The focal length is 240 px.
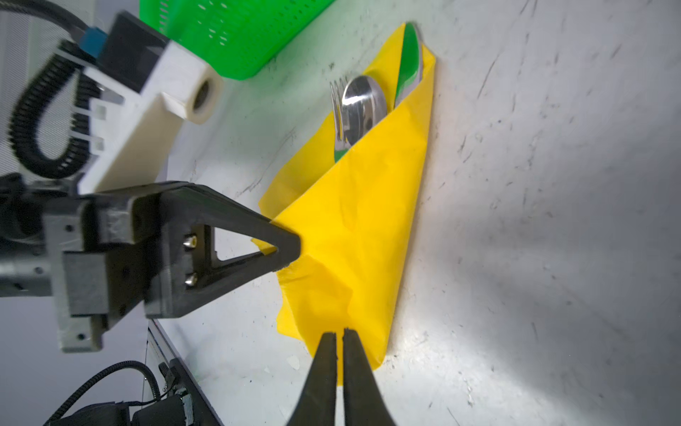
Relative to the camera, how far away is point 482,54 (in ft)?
0.402

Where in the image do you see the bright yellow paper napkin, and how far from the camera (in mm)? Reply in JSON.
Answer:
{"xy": [361, 240], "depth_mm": 141}

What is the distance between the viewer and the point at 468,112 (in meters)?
0.125

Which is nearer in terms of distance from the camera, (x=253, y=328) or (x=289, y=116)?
(x=289, y=116)

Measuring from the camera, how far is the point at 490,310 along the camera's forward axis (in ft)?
0.378

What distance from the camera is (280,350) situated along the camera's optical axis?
0.222 metres

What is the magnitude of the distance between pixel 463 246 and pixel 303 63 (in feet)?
0.651

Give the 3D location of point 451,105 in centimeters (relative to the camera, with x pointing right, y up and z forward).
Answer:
(6.3, 5.1, 13.1)

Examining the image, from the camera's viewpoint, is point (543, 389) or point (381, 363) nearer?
point (543, 389)

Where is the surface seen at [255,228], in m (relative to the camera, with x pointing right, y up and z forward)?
(-0.049, -0.013, 0.144)

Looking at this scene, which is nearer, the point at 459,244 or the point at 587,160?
the point at 587,160

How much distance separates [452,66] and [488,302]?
118 millimetres

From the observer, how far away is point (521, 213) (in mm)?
109

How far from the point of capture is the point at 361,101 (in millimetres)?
148

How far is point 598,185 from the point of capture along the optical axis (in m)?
0.093

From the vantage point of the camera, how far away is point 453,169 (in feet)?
0.423

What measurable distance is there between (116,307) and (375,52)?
0.662ft

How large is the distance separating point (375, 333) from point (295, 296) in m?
0.053
